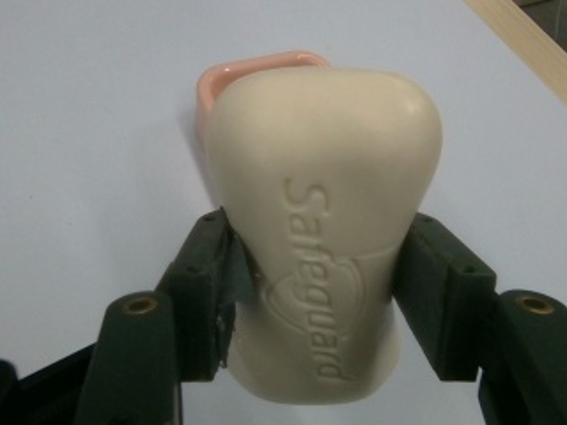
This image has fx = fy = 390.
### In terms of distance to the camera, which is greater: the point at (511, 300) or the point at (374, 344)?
the point at (374, 344)

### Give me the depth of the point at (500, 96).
299mm

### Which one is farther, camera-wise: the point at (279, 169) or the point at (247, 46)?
the point at (247, 46)

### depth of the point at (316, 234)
81mm

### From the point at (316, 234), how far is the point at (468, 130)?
243mm

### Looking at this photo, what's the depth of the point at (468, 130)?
278mm

